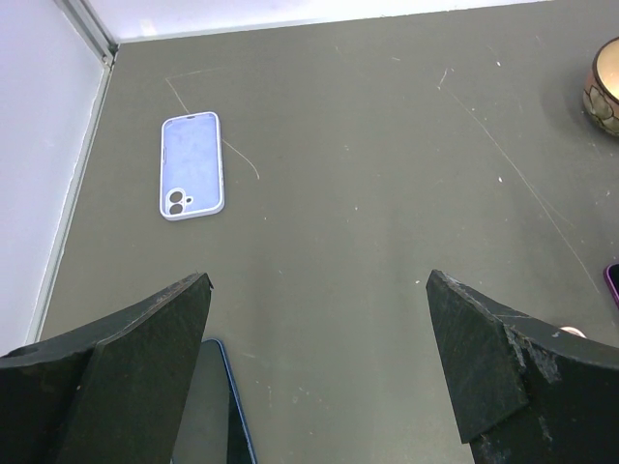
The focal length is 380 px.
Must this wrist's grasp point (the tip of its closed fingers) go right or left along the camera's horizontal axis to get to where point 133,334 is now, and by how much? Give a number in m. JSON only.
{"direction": "left", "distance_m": 0.044}

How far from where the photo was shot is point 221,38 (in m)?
0.581

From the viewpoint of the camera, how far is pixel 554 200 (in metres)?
0.414

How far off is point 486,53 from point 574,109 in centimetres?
13.8

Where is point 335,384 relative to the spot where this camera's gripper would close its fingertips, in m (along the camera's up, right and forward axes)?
(-0.124, 0.019, 0.206)

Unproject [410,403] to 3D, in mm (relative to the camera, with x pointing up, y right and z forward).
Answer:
(-156, 88, 342)

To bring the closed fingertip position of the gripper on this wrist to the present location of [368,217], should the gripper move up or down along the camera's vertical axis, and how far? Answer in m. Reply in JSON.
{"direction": "up", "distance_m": 0.037}

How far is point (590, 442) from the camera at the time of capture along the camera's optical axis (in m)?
0.062

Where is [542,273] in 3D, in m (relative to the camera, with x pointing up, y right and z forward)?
(-0.041, 0.232, 0.381)

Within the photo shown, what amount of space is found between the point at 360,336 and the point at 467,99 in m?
0.335

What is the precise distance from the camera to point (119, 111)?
534 mm

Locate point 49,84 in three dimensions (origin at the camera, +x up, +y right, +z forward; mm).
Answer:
(199, -355, 500)

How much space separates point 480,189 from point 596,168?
5.32 inches

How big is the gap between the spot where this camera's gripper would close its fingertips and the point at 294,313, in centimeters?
24.7

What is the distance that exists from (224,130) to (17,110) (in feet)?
0.795

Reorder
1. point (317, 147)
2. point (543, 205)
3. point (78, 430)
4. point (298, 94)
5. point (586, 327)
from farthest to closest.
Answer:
point (298, 94) > point (317, 147) > point (543, 205) > point (586, 327) > point (78, 430)

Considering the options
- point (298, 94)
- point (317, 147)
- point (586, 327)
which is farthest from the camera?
point (298, 94)

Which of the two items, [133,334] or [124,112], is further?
[124,112]

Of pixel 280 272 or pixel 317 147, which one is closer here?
pixel 280 272

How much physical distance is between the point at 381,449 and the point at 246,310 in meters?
0.181

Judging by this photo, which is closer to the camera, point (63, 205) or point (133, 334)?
point (133, 334)

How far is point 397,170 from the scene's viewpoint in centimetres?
44.9

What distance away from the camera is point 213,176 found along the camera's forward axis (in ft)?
1.527

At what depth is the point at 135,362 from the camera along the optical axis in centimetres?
9.1

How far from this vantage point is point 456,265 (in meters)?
0.393

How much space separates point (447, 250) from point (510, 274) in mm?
66

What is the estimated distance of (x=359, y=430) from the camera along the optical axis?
337 mm
